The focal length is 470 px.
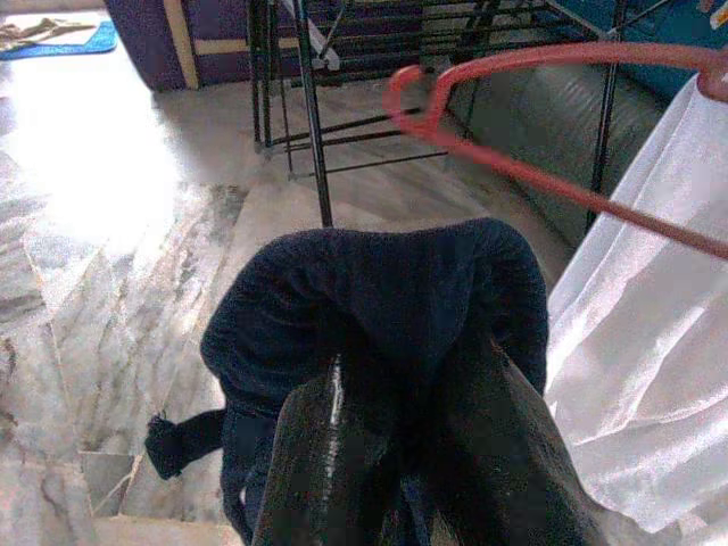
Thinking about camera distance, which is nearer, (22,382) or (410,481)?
(410,481)

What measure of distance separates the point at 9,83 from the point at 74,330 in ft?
3.617

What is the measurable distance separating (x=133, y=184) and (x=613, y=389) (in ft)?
3.759

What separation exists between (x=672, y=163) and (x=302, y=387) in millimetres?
403

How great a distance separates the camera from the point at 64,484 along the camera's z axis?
0.693 m

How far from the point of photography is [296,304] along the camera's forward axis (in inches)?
3.02

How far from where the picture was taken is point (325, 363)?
0.217 ft

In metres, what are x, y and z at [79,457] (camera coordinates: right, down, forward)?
(-0.453, 0.291, 0.720)

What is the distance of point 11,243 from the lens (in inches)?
39.98

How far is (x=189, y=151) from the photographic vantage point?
1274mm

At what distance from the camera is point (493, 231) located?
7.7 centimetres

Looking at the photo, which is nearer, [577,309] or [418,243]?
[418,243]

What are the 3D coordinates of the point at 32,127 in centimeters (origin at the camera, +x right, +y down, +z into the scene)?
(-96.2, -41.4, 131.6)

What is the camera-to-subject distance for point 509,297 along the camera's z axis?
0.269 ft

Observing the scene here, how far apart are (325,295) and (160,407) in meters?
0.817

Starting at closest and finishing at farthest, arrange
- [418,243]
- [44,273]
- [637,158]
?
[418,243] < [637,158] < [44,273]

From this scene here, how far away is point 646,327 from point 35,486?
845 mm

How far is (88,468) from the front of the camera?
0.710 m

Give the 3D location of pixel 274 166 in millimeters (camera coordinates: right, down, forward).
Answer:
(-251, -285, 1244)

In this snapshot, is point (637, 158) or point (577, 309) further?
point (577, 309)

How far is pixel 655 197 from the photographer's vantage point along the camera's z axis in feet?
1.244

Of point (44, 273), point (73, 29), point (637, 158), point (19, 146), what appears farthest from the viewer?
point (73, 29)

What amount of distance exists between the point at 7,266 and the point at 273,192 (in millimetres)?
592
